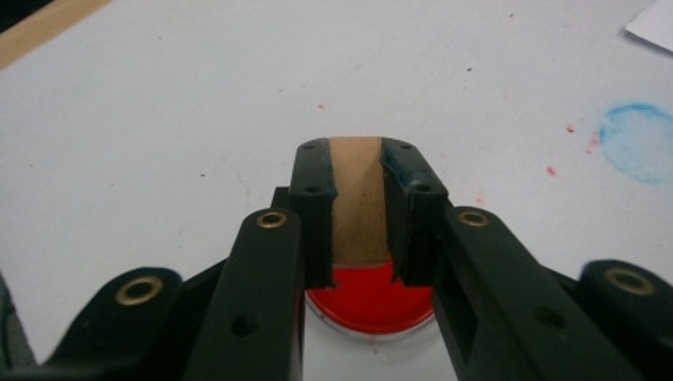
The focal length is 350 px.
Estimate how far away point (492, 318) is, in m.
0.057
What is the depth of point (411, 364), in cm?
15.0
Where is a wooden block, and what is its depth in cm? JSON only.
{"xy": [357, 213], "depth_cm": 10.2}
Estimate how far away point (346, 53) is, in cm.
23.6
